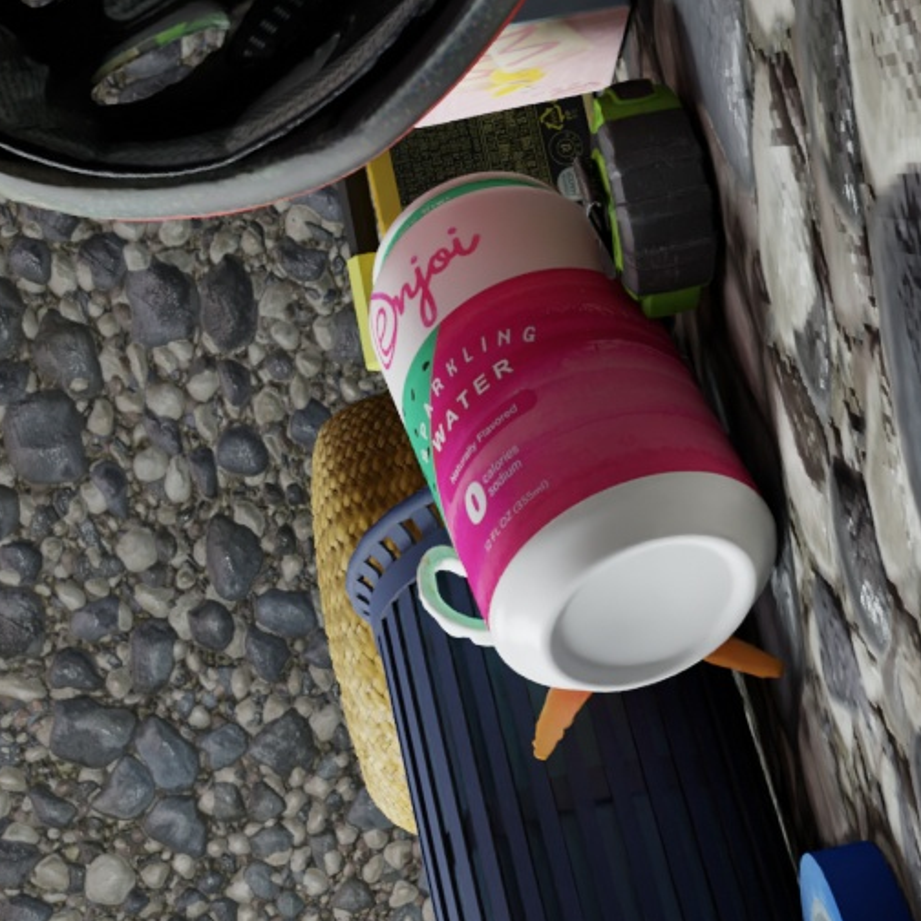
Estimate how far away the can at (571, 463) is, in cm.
52.4
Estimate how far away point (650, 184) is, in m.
0.475
